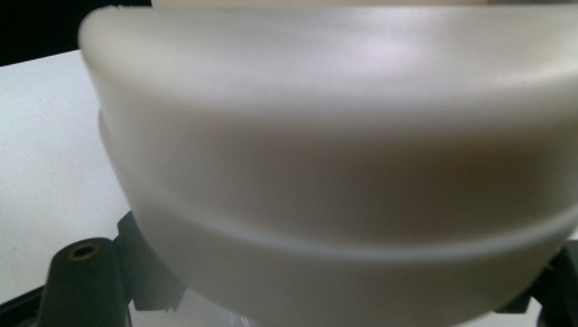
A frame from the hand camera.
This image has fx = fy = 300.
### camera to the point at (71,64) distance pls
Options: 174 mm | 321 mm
321 mm

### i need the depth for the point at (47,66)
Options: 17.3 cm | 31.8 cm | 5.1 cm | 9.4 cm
31.8 cm

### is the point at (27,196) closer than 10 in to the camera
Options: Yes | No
Yes

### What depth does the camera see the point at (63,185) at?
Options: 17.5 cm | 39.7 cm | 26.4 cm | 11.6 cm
17.5 cm

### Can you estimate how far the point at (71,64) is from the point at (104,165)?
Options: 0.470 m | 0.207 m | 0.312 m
0.207 m

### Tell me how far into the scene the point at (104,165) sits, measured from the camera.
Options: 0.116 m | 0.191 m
0.191 m

